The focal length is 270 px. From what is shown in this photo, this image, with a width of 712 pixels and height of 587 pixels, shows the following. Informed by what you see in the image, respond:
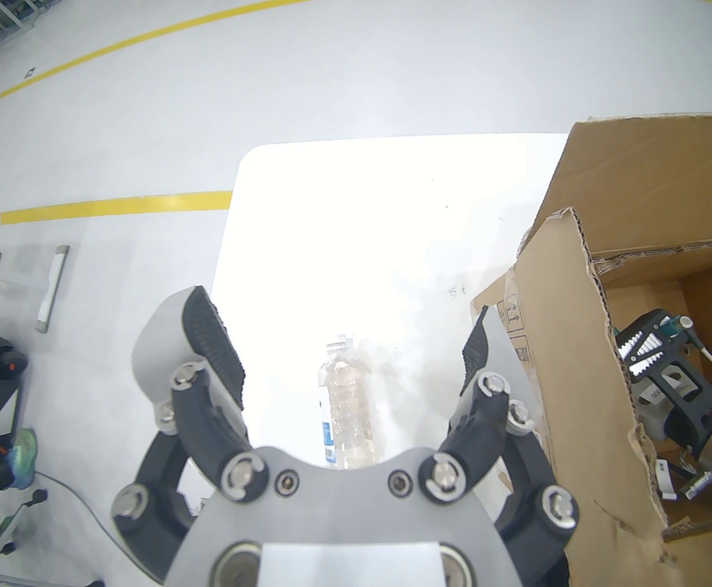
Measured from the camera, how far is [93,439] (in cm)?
109.1

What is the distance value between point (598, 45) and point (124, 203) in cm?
255.0

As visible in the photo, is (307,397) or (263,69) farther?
(263,69)

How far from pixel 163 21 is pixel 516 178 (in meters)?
2.747

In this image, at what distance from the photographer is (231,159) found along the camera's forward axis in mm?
1297

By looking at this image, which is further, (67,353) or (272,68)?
(272,68)

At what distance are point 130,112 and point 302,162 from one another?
1.853 metres

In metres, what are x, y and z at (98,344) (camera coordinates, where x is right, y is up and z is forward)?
(-1.179, -0.226, 1.191)

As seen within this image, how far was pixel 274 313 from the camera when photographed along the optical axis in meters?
0.432

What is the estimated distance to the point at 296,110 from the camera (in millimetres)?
1300

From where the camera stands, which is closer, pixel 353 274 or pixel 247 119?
pixel 353 274

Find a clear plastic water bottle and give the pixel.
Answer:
[348,412]

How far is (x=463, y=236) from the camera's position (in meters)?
0.409

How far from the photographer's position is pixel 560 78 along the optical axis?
1.110 m

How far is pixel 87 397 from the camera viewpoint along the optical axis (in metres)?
1.141

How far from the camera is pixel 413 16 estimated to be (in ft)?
4.358

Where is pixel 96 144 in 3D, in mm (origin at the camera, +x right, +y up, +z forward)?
(-1550, 938, 1513)

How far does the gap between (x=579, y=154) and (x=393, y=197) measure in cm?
29.7
